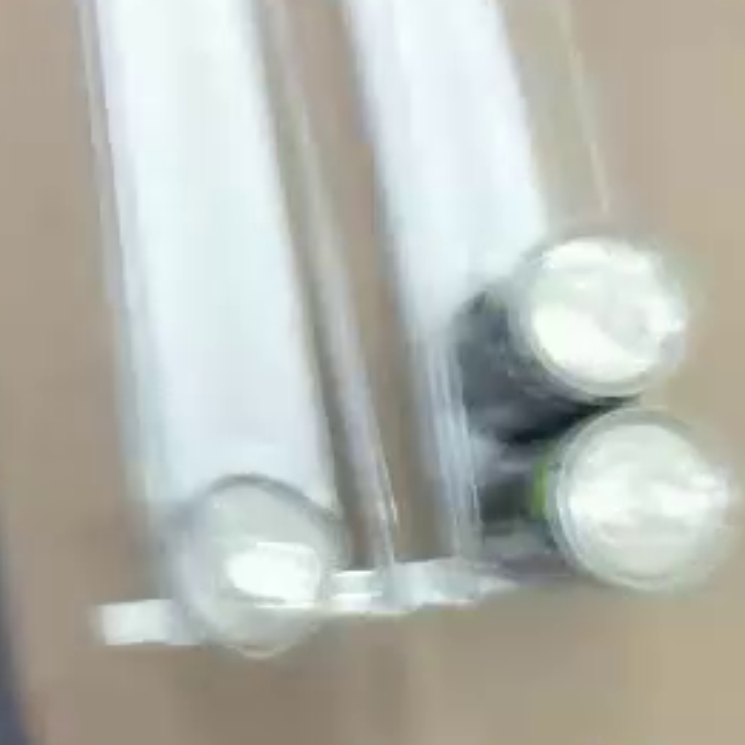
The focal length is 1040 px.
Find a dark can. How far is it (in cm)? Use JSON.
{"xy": [583, 326], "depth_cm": 29.5}
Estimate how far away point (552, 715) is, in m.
0.432
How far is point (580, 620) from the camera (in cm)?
43.5
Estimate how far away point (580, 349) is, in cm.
29.5
